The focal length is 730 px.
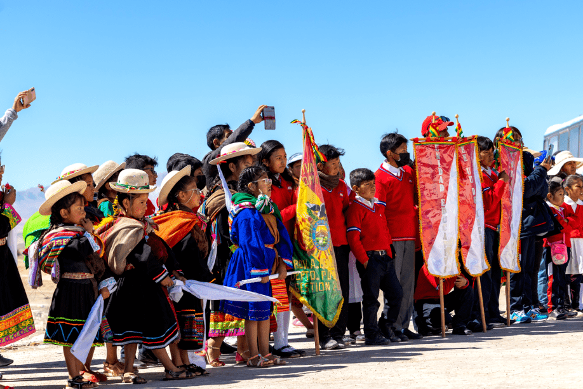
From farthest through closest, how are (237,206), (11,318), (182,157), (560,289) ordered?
(560,289) → (182,157) → (237,206) → (11,318)

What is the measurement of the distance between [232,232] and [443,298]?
2.67 metres

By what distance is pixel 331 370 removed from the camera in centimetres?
552

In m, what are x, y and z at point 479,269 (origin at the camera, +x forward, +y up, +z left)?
(7.68, -0.79, -1.98)

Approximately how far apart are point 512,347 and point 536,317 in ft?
8.78

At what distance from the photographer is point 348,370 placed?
18.1 ft

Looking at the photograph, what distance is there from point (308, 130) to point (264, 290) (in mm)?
1632

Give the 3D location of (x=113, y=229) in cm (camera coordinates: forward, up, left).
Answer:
(536, -26, 130)

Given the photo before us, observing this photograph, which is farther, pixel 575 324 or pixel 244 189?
pixel 575 324

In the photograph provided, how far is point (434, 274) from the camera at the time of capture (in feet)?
24.6

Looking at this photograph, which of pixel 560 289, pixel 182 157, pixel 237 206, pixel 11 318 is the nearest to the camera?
pixel 11 318

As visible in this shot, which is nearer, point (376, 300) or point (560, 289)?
point (376, 300)

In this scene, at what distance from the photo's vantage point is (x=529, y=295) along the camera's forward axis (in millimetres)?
8854

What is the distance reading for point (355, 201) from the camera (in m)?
7.10

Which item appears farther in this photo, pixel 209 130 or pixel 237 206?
pixel 209 130

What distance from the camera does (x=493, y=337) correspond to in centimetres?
717

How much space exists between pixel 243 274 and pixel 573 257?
4993mm

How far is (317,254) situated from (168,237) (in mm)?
1496

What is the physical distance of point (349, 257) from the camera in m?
7.23

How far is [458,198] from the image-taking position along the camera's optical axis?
7751 mm

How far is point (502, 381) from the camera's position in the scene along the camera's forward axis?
15.5 feet

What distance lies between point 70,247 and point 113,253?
341 mm

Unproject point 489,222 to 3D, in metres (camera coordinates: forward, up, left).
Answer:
(8.12, -0.31, -2.20)
